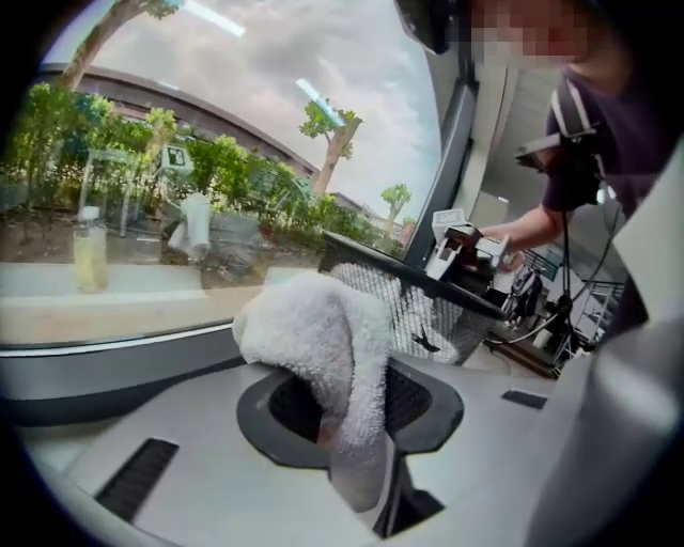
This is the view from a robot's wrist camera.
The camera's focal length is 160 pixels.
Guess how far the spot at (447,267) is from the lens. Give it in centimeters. Estimated at 24.6 centimeters.
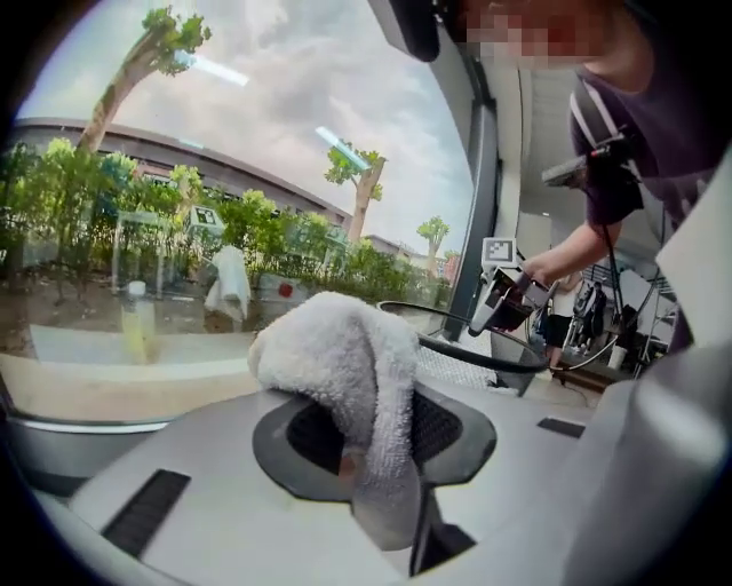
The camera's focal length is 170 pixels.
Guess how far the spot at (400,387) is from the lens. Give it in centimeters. Estimated at 7.6 centimeters.
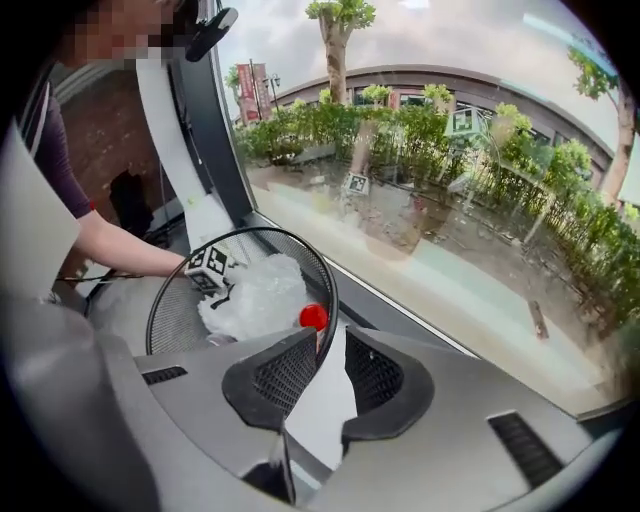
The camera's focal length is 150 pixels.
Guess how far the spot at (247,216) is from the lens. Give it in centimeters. Estimated at 62.9 centimeters.
